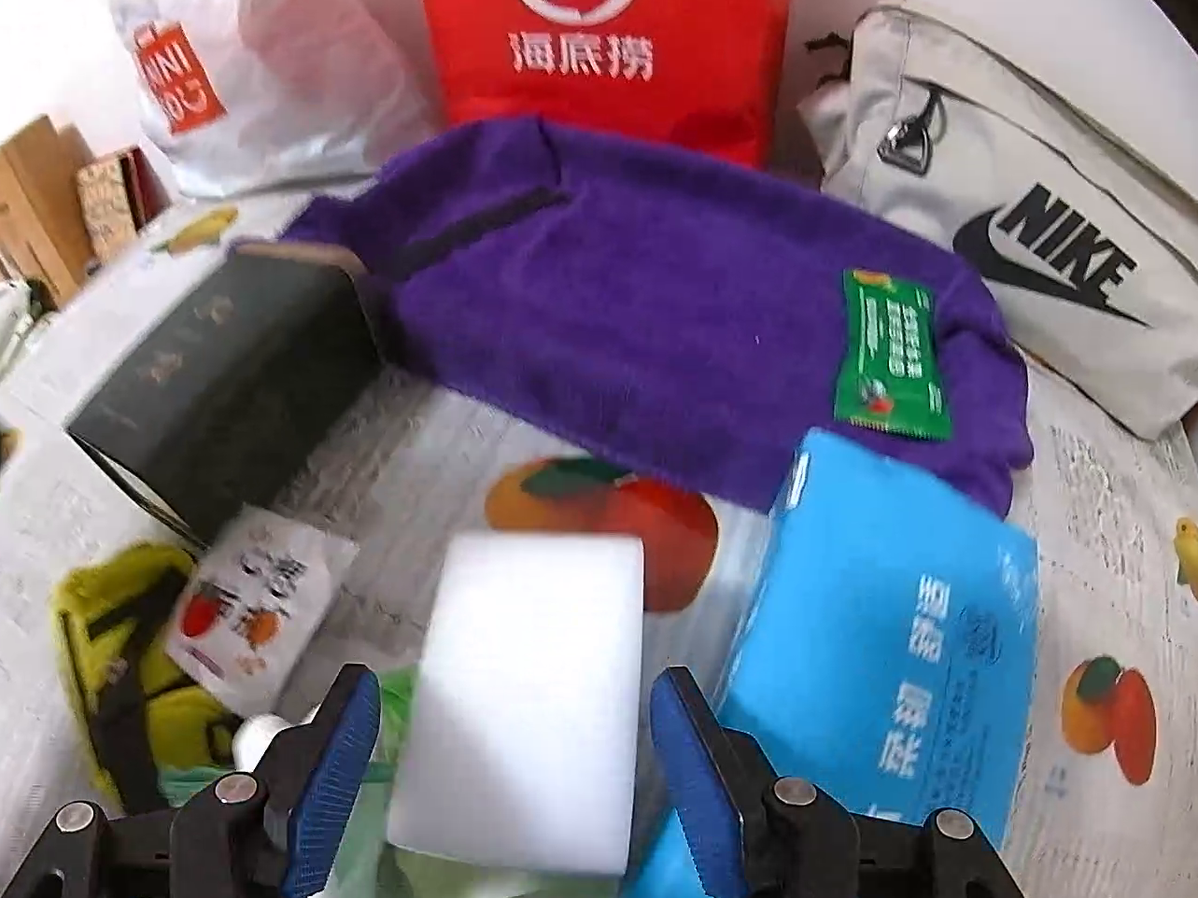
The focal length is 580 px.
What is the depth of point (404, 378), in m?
0.245
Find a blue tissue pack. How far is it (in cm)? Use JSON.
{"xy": [879, 672], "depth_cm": 10.7}
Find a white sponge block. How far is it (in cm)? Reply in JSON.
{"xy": [521, 749], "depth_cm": 10.7}
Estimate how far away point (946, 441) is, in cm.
18.5
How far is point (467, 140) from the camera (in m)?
0.318
